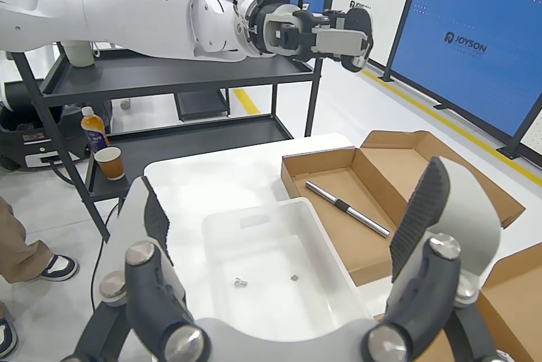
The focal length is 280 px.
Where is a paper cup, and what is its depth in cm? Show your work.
Position in the image: (109, 158)
Endpoints: (106, 147), (111, 179)
Apparent size = √((111 − 106)² + (179 − 147)²) = 32 px
Physical size ≈ 9.7 cm
Distance from the camera = focal length × physical size / apparent size = 280 × 9.7 / 32 = 84.9 cm
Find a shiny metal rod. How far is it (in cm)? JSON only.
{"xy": [320, 191], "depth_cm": 62.2}
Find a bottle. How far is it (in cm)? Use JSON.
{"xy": [92, 123], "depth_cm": 79.0}
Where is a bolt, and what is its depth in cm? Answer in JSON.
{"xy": [443, 245], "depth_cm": 7.8}
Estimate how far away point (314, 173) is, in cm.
69.2
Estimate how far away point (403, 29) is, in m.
2.347
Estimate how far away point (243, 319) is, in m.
0.413
